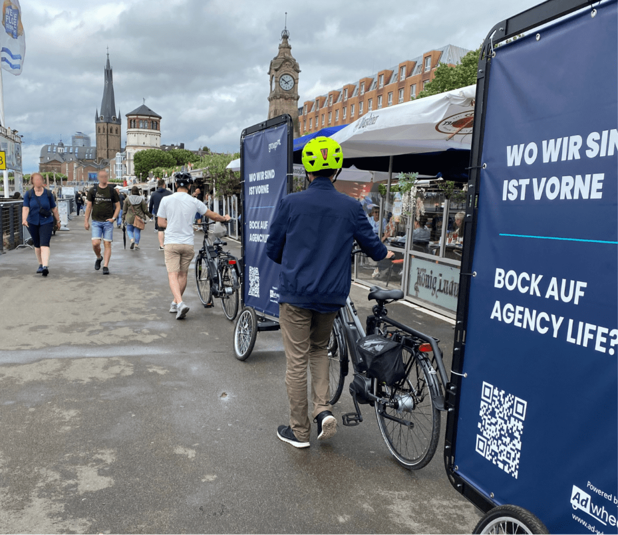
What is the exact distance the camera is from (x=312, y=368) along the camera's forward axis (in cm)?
370

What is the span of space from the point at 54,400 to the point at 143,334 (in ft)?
6.95

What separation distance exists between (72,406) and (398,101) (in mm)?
72772

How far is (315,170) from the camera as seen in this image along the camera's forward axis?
3348 mm

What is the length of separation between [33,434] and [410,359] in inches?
104

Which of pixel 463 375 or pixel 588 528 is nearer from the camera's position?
pixel 588 528

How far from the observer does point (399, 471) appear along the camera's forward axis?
332cm

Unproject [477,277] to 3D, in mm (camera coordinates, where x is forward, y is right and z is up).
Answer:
(2357, 754, -46)

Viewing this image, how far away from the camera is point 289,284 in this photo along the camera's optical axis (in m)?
3.33

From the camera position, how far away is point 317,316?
350cm

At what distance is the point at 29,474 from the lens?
123 inches

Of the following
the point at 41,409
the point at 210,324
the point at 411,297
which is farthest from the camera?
the point at 411,297

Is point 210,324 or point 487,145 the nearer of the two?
point 487,145

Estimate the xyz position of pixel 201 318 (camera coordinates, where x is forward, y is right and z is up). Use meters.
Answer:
(7.28, -1.49, -0.70)

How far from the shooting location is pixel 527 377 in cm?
208

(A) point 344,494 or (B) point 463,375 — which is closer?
(B) point 463,375

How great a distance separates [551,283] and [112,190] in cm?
977

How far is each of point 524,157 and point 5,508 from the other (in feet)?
10.1

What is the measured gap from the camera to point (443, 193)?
317 inches

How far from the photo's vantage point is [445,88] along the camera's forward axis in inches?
1151

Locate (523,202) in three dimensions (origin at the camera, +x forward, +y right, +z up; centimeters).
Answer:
(207, 85, 25)

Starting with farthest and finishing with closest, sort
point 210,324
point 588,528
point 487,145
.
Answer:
point 210,324
point 487,145
point 588,528

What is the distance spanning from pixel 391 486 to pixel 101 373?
3058 millimetres
